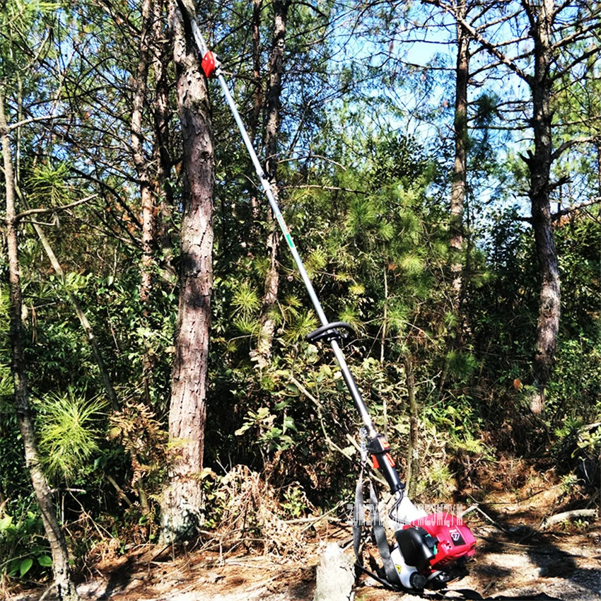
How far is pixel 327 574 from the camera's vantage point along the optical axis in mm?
2967

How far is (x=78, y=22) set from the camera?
6398 millimetres

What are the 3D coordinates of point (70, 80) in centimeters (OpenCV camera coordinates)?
(-227, -217, 605)

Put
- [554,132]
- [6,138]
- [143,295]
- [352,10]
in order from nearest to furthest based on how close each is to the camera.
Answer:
[6,138] < [143,295] < [352,10] < [554,132]

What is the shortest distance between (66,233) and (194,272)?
260 cm

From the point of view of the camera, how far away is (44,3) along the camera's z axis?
353 centimetres

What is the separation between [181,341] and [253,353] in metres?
0.86

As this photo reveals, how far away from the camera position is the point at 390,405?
4.93 m

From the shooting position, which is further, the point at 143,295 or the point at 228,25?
the point at 228,25

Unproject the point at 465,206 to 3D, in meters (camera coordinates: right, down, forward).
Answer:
(1.96, -1.12, 7.27)

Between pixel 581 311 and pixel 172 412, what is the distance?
572 centimetres

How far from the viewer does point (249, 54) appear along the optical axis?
24.0ft

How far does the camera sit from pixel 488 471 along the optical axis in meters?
5.51

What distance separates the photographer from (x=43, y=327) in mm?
4875

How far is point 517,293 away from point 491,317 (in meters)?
0.64

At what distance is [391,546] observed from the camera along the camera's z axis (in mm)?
2711

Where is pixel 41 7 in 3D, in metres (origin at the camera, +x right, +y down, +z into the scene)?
(-1.48, -1.68, 3.50)

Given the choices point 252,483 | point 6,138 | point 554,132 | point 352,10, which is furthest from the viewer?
point 554,132

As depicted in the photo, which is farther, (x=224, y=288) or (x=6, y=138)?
(x=224, y=288)

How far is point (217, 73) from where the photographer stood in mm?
3432

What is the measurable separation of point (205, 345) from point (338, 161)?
3.71 m

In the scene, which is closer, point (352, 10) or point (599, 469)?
point (599, 469)

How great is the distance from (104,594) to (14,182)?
2.52 metres
